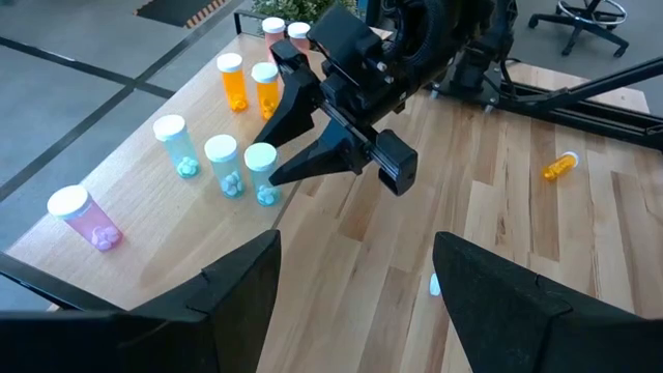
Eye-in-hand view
Operator: Euclidean distance, fingertips → the pink bottle near 73,206? Use a full sentence.
Robot: Measured at the fingertips, my distance to the pink bottle near 73,206 is 9.4 inches.
